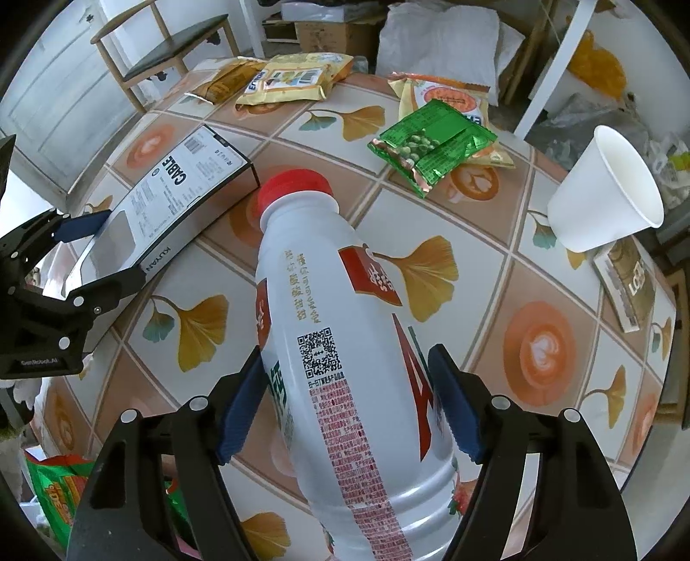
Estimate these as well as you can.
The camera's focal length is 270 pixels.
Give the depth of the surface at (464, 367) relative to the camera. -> 0.133 m from the camera.
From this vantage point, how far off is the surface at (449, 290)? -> The surface at (449, 290) sits about 0.147 m away.
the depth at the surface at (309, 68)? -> It's 0.188 m away.
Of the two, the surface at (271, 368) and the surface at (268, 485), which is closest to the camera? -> The surface at (271, 368) sits closer.
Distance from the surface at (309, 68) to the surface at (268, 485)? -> roughly 0.327 m
